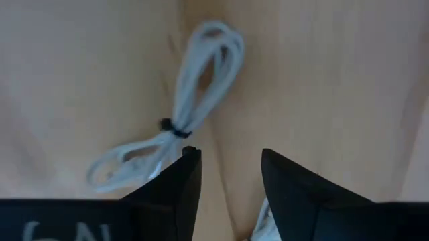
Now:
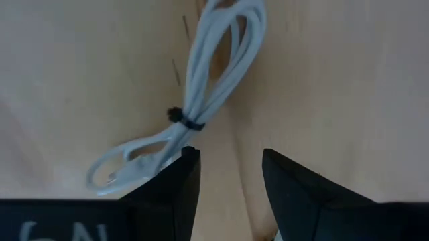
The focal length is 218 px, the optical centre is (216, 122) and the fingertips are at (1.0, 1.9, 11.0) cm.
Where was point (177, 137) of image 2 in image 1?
[168, 143]
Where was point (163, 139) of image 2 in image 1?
[155, 144]
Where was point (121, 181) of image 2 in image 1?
[117, 180]
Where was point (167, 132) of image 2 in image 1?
[158, 137]
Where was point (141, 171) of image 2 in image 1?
[135, 171]
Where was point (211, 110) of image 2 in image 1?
[197, 120]
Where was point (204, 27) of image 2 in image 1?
[192, 56]
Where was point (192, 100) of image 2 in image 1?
[181, 113]
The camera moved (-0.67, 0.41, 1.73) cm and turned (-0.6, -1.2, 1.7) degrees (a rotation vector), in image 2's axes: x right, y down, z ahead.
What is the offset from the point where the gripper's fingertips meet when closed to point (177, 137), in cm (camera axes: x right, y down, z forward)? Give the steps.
Match in image 1: (168, 143)
Lens distortion: small
Corrected for the turn = (168, 143) rotated by (0.6, 1.2, -1.7) degrees = (173, 142)
Disparity in y = 142 - 137 = 5 px, too small to triangulate
Depth by eye ≈ 10.7 cm
Right of the camera = (x - centre x) · depth / focal length = (177 - 216) · 10.7 / 218 = -1.9 cm
Down from the camera = (y - centre y) · depth / focal length = (137 - 122) · 10.7 / 218 = 0.7 cm
From the fingertips = (right, down, depth) - fingertips = (-1.9, 0.7, 10.7) - (1.0, 1.9, 11.0) = (-2.9, -1.2, -0.3) cm
Between the fingers? maybe
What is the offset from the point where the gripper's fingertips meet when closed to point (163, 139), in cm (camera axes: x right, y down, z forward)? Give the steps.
Match in image 1: (155, 144)
Lens distortion: small
Corrected for the turn = (155, 144) rotated by (0.6, 1.2, -1.7) degrees = (161, 143)
Disparity in y = 143 - 139 = 4 px, too small to triangulate
Depth by eye ≈ 12.0 cm
Right of the camera = (x - centre x) · depth / focal length = (163 - 216) · 12.0 / 218 = -2.9 cm
Down from the camera = (y - centre y) · depth / focal length = (139 - 122) · 12.0 / 218 = 0.9 cm
From the fingertips = (right, down, depth) - fingertips = (-2.9, 0.9, 12.0) - (1.0, 1.9, 11.0) = (-3.9, -1.0, 1.0) cm
Between the fingers? maybe
